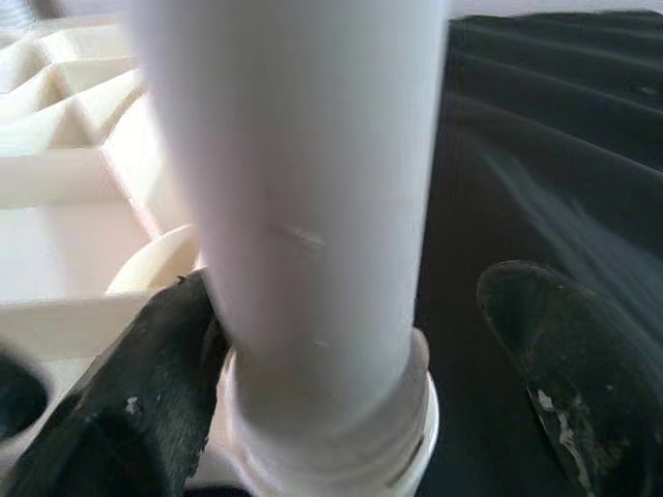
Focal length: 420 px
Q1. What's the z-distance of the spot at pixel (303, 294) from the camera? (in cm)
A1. I'd estimate 6.1 cm.

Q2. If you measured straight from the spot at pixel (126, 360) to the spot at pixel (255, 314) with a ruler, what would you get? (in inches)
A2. roughly 0.8 in

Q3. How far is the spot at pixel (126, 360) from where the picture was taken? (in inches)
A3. Depth: 2.5 in.

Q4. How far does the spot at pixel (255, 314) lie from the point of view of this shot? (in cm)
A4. I'd estimate 6.5 cm.

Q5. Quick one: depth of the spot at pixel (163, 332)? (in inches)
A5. 2.6 in.

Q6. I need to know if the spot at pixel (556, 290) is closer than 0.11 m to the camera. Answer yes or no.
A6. Yes.

